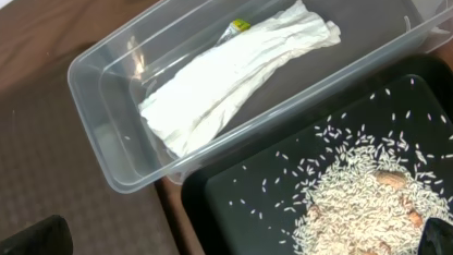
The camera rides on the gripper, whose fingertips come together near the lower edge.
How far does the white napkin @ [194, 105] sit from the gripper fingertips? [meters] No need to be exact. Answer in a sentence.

Distance from the claw tips to the white napkin @ [194, 105] is estimated at 0.26 m.

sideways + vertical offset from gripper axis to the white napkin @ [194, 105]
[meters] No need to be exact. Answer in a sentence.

To center the white napkin @ [194, 105] on the tool axis, the gripper moves 0.05 m left and 0.06 m down.

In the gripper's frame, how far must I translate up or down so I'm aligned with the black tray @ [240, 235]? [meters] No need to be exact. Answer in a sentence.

For the arm to point straight at the black tray @ [240, 235], its up/down shift in gripper coordinates is 0.19 m down.

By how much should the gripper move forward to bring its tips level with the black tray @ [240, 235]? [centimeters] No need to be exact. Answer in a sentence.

The forward distance from the fingertips along the gripper's pointing direction to the black tray @ [240, 235] is 21 cm.

